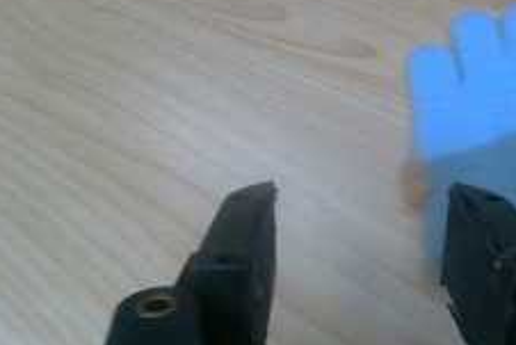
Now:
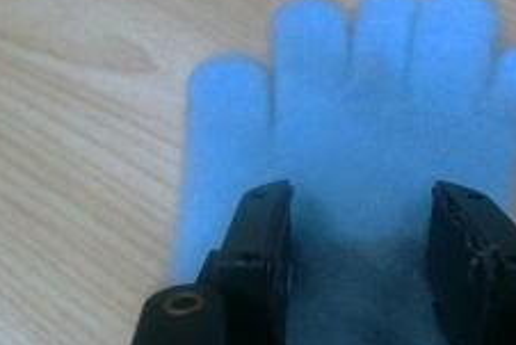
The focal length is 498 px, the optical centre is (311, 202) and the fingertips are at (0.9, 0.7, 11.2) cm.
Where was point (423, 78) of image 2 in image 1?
out of view
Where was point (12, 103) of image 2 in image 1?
[297, 76]
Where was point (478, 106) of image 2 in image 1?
out of view
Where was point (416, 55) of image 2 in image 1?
out of view
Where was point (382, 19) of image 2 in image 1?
out of view
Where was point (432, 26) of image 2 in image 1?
out of view
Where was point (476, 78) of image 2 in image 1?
out of view
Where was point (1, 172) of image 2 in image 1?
[298, 111]
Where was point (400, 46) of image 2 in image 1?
out of view
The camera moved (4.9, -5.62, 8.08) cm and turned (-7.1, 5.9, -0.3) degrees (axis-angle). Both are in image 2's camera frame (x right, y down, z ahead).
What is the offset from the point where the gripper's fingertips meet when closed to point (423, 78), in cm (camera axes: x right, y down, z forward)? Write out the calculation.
Same point in image 1: out of view, so can't triangulate
Depth ≈ 10.5 cm
Right of the camera = (x - centre x) * depth / focal length = (423 - 311) * 10.5 / 498 = 2.4 cm
Down from the camera = (y - centre y) * depth / focal length = (78 - 202) * 10.5 / 498 = -2.6 cm
Offset = (right, down, depth) - fingertips = (2.4, -2.6, 10.5) - (0.9, 0.7, 11.2) = (1.5, -3.3, -0.7) cm
Between the fingers? no
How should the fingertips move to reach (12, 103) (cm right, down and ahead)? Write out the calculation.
Same point in image 1: (297, 76)
Lens distortion: small
With the camera's turn undone = (297, 76) rotated by (7.1, -5.9, 0.3) degrees = (245, 6)
Parallax in x = 245 - 12 = 233 px
Pixels from centre = 245 - 311 = -66 px
Depth = (focal length * move right - pixels from centre * move ahead) / parallax = (498 * 4.9 - (-66) * 8.08) / 233 = (2440.2 - (-533.28)) / 233 = 2973.48 / 233 = 12.8 cm
Right of the camera = (x - centre x) * depth / focal length = (12 - 311) * 12.8 / 498 = -7.7 cm
Down from the camera = (y - centre y) * depth / focal length = (103 - 202) * 12.8 / 498 = -2.5 cm
Offset = (right, down, depth) - fingertips = (-7.7, -2.5, 12.8) - (0.9, 0.7, 11.2) = (-8.6, -3.2, 1.6) cm
Between the fingers? no
